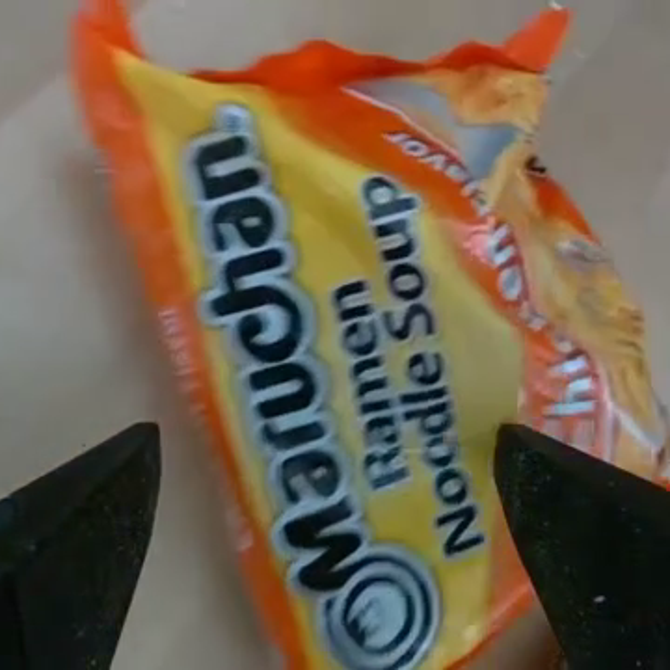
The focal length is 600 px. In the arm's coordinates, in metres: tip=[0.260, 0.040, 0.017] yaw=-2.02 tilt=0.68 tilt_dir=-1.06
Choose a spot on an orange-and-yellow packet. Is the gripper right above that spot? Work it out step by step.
Orange-and-yellow packet: at (399, 313)
Where the gripper would land: (325, 446)
Gap right in the image ≈ 0.009 m
Gap up in the image ≈ 0.023 m
Image right, in the arm's axes = (cos(yaw), sin(yaw)) = (cos(-2.02), sin(-2.02)) = (-0.434, -0.901)
Image up, in the arm's axes = (-sin(yaw), cos(yaw)) = (0.901, -0.434)
Move = gap right × image right + gap up × image up = 0.009 × (-0.434, -0.901) + 0.023 × (0.901, -0.434) = (0.017, -0.018) m
New position = tip + move = (0.260, 0.040) + (0.017, -0.018) = (0.277, 0.022) m
Length of the move = √(0.017² + (-0.018)²) = 0.025 m
Lined up (within 0.02 m)? 0.025 ≥ 0.02, so no
